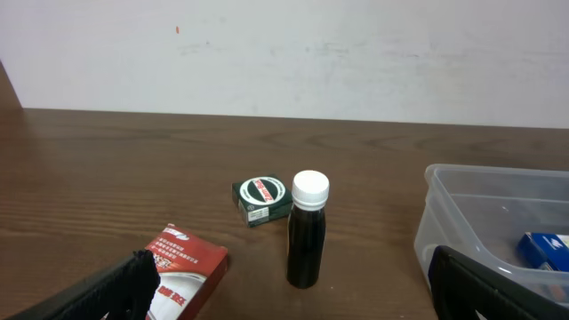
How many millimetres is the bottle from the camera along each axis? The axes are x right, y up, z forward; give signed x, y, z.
(20, -19, 229)

